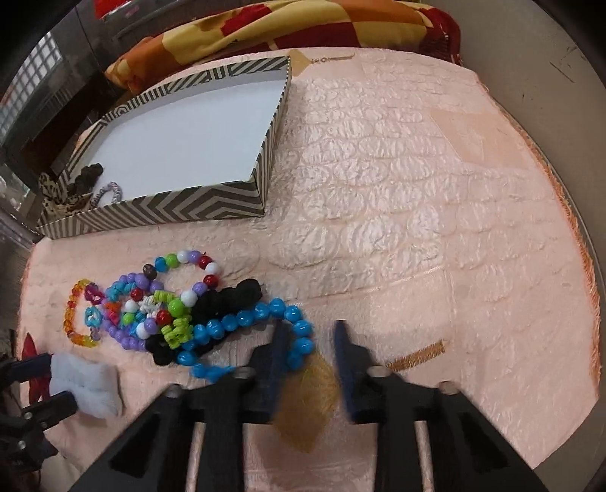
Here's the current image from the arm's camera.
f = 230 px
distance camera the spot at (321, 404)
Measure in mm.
109 mm
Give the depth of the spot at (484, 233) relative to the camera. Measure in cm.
13.9 cm
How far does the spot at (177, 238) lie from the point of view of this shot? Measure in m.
0.150 m
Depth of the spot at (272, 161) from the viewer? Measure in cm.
16.4 cm
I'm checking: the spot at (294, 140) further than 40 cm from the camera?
No
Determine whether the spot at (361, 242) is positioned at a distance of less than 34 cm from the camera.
Yes
